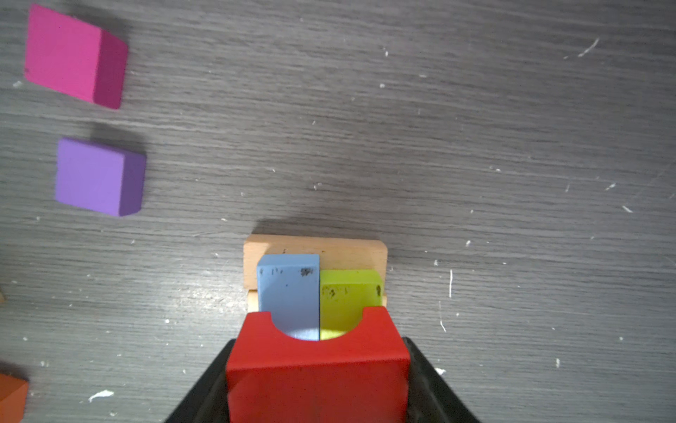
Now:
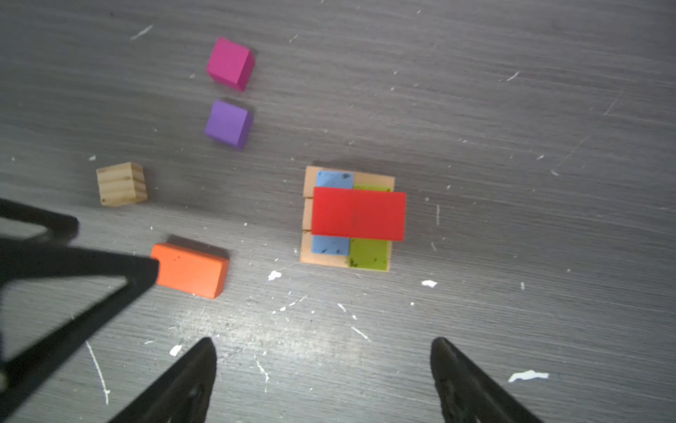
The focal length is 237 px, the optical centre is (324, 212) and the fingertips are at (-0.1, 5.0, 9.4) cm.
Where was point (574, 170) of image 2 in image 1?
[657, 202]
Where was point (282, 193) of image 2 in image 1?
[217, 273]
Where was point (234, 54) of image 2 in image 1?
[75, 42]
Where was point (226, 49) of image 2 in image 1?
[56, 34]
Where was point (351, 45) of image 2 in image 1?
[305, 4]
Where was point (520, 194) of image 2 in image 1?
[572, 244]
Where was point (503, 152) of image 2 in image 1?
[556, 182]
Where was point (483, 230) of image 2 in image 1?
[514, 299]
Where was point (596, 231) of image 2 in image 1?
[669, 286]
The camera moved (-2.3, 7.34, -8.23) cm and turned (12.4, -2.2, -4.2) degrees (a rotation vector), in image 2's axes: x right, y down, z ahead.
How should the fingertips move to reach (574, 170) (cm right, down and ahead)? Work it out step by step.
Match in image 1: (657, 202)
Lens distortion: small
Corrected for the turn = (657, 202) rotated by (-12.4, 2.2, 4.2) degrees = (693, 282)
Parallax in x = 693 - 574 = 119 px
Pixels from centre = 693 - 324 = 369 px
Depth = (focal length × move right - pixels from centre × move ahead) / parallax = (237 × (-2.3) - 369 × (-8.23)) / 119 = (-545.1 - (-3036.87)) / 119 = 2491.77 / 119 = 20.9 cm
Right of the camera ≈ 22.2 cm
Down from the camera ≈ -3.6 cm
Offset = (right, down, depth) - fingertips = (22.2, -3.6, 20.9) - (-0.1, 5.0, 9.4) = (22.3, -8.6, 11.5) cm
Between the fingers? no
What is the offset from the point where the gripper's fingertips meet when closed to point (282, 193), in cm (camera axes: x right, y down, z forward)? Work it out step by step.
Match in image 1: (217, 273)
Lens distortion: small
Corrected for the turn = (217, 273) rotated by (-12.4, 2.2, 4.2) degrees = (213, 322)
Parallax in y = 322 - 193 = 129 px
Pixels from centre = 322 - 212 = 110 px
Depth = (focal length × move down - pixels from centre × move ahead) / parallax = (237 × 7.34 - 110 × (-8.23)) / 129 = (1739.58 - (-905.3)) / 129 = 2644.88 / 129 = 20.5 cm
Right of the camera = (x - centre x) × depth / focal length = (282 - 324) × 20.5 / 237 = -3.6 cm
Down from the camera = (y - centre y) × depth / focal length = (193 - 212) × 20.5 / 237 = -1.6 cm
Offset = (right, down, depth) - fingertips = (-3.6, -1.6, 20.5) - (-0.1, 5.0, 9.4) = (-3.5, -6.6, 11.1) cm
Between the fingers? no
